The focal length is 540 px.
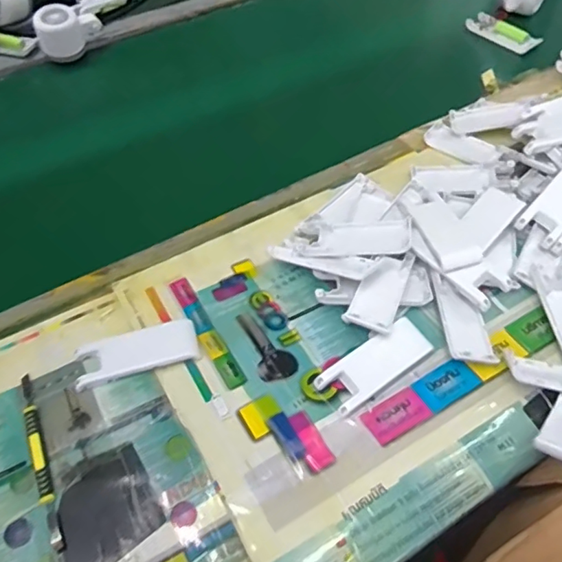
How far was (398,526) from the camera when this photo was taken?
0.385 meters

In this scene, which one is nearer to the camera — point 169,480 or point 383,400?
point 169,480

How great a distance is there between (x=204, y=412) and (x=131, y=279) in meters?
0.157

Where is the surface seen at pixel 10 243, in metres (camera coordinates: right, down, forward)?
(-0.333, -0.046, 0.671)

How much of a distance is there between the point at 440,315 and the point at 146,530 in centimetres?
29.3

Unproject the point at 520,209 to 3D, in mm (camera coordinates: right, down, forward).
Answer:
(227, -68, 517)

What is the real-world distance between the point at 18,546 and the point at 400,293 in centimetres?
35.6

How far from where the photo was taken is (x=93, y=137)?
0.691m

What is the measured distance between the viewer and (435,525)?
0.388 meters

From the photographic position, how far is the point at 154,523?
390mm

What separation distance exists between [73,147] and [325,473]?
0.509 m

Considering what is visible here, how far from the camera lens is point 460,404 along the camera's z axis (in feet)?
1.436

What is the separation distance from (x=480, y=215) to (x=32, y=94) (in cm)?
61.4

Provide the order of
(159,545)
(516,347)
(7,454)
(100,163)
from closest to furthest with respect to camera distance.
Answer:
1. (159,545)
2. (7,454)
3. (516,347)
4. (100,163)

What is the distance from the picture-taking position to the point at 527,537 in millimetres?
366

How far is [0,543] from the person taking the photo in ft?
1.257

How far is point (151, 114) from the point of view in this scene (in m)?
0.708

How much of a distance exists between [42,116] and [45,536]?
21.39 inches

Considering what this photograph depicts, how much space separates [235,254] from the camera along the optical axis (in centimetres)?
53.6

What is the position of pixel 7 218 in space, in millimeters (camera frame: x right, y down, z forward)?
(-331, -76, 660)

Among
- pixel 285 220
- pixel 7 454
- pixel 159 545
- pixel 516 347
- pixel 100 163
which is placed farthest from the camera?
pixel 100 163

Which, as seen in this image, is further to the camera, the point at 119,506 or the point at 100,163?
the point at 100,163

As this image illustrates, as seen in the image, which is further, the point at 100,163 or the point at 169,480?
the point at 100,163
